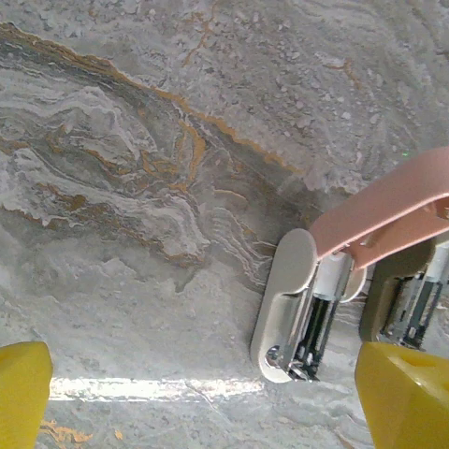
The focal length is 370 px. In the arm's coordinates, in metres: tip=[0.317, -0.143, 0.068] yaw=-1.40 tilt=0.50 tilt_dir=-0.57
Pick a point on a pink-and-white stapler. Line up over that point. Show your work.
Pink-and-white stapler: at (306, 299)
Going straight down, the gripper lands at: (155, 303)
Error right in the picture ≈ 0.055 m
Error up in the picture ≈ 0.002 m
Picture right, in the arm's axes = (cos(yaw), sin(yaw)) = (cos(-1.40), sin(-1.40)) = (0.170, -0.985)
Picture up, in the arm's axes = (-sin(yaw), cos(yaw)) = (0.985, 0.170)
Move = error right · picture right + error up · picture up = 0.055 · (0.170, -0.985) + 0.002 · (0.985, 0.170) = (0.011, -0.054) m
New position = tip + move = (0.317, -0.143) + (0.011, -0.054) = (0.328, -0.197) m
Distance to move = √(0.011² + (-0.054)²) = 0.055 m
Lined up before the move (within 0.02 m)? 0.055 ≥ 0.02, so no
